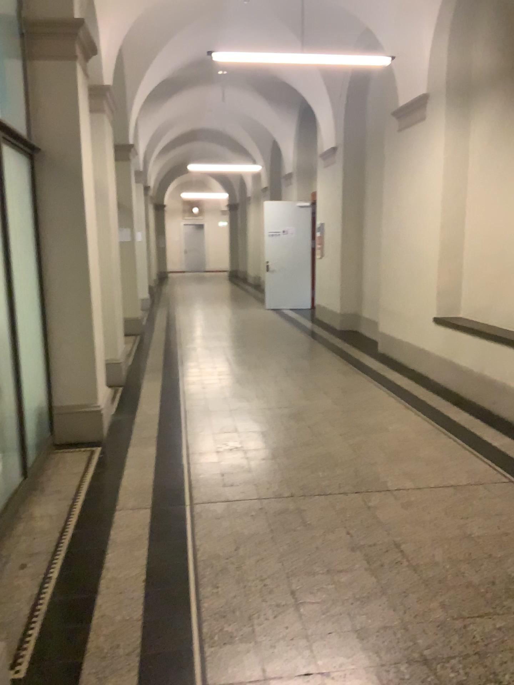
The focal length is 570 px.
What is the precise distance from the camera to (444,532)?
9.75 feet

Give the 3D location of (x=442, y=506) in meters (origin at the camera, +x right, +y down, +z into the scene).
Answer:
(1.06, 0.98, 3.28)

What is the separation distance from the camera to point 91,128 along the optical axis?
447 cm

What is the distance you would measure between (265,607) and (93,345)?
8.92 ft

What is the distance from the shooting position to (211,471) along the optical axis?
378 centimetres

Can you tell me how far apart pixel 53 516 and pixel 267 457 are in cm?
146

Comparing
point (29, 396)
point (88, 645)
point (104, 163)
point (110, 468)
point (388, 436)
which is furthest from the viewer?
point (104, 163)

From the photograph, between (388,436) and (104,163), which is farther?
(104,163)

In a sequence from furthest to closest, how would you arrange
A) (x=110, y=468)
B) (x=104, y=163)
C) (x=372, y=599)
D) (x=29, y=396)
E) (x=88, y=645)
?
(x=104, y=163)
(x=110, y=468)
(x=29, y=396)
(x=372, y=599)
(x=88, y=645)

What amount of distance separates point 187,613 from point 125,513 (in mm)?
984

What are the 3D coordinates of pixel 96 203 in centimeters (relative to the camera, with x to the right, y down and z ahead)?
(-129, -107, 464)

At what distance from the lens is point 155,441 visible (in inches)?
170

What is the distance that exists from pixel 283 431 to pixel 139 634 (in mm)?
2407

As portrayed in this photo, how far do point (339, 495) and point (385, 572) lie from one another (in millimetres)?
817

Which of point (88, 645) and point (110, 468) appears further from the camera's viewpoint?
point (110, 468)

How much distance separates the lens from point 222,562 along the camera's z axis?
2.73 m

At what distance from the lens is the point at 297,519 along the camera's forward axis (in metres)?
3.14

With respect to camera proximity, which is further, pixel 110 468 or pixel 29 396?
pixel 110 468

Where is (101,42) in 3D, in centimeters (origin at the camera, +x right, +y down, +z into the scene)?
(-133, -253, 496)

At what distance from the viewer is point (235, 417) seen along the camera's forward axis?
4801mm

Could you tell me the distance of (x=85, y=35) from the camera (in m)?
4.08

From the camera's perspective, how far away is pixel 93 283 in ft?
14.9

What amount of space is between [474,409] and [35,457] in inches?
137
